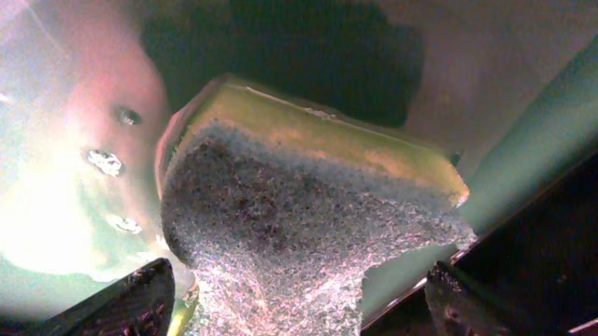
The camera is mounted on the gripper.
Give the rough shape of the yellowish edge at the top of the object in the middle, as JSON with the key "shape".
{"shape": "long strip"}

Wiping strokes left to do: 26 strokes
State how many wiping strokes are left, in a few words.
26 strokes

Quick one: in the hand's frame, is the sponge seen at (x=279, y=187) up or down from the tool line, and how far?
Offset is 4.3 cm up.

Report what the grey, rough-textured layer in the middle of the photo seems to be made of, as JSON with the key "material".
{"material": "abrasive scouring fibre"}

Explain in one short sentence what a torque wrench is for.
A torque wrench tightens a bolt or nut to a set torque.

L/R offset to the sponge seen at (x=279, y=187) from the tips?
Roughly 0.3 cm left.

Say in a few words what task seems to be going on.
wiping or scrubbing a surface

